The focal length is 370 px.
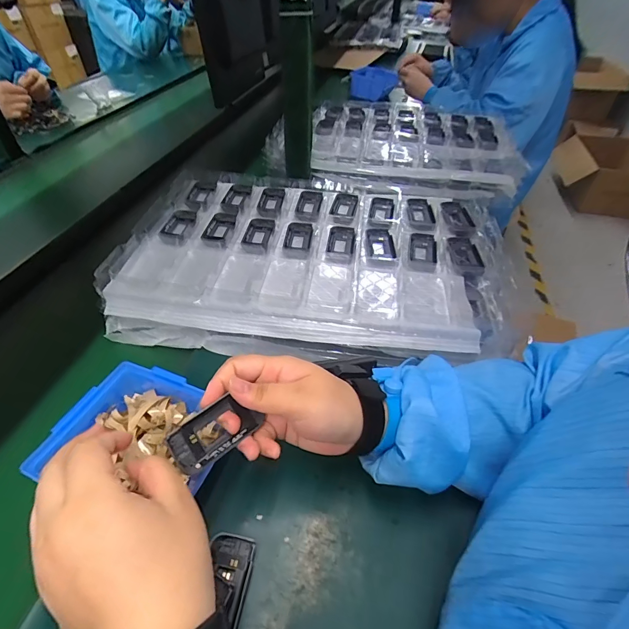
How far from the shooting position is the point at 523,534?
243 millimetres

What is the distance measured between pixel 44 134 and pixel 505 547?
1.291 metres

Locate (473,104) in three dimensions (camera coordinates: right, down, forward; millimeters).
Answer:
(399, -526, 919)

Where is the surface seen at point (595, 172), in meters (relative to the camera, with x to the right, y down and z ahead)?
(1.366, -0.690, 1.782)

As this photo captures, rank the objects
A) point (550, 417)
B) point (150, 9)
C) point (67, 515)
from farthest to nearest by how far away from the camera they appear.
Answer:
point (150, 9) > point (550, 417) > point (67, 515)

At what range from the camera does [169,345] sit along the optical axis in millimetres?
470

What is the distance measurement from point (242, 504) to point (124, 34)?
80.37 inches

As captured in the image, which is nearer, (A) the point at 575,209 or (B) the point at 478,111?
(B) the point at 478,111

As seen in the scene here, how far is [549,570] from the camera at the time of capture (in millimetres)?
216

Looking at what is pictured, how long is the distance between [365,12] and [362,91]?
157.6cm

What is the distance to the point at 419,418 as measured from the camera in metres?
0.291

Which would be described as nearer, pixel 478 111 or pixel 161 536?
pixel 161 536

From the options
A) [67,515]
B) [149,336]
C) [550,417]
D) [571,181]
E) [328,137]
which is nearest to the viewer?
[67,515]

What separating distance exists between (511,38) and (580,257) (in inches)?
49.19

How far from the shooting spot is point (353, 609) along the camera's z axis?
0.293 metres

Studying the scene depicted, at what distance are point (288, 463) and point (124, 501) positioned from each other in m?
0.190

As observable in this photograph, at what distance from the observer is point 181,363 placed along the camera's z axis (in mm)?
470

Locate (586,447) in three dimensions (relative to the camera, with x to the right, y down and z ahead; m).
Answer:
(0.178, 0.087, 0.239)

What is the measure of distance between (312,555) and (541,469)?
0.649ft

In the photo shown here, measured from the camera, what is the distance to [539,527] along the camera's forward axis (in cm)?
23.8

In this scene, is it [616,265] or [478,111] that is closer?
[478,111]

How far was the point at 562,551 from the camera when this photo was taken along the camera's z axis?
22.0 cm

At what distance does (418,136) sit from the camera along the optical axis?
0.764 meters
